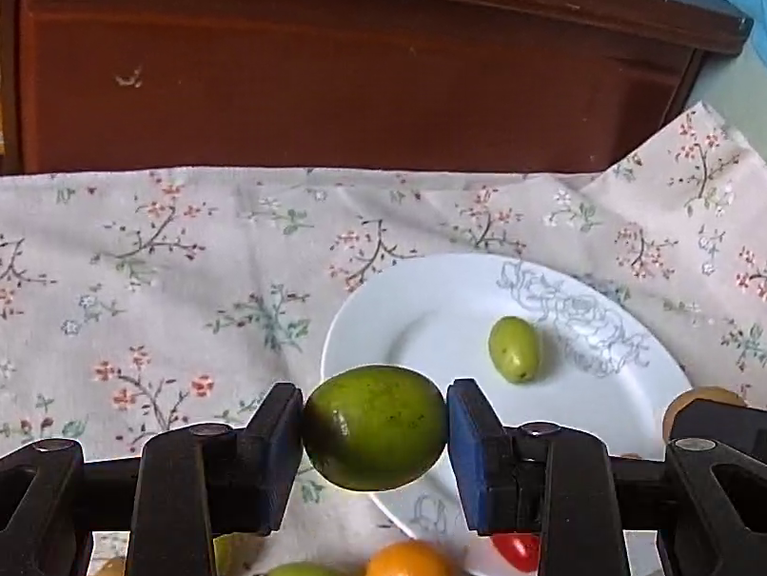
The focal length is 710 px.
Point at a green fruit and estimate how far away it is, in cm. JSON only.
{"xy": [376, 423], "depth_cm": 13.7}
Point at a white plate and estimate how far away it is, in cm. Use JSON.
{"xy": [423, 315], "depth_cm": 36.5}
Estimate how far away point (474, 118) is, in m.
0.45
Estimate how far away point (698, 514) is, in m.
0.07
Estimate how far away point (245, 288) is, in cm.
36.0
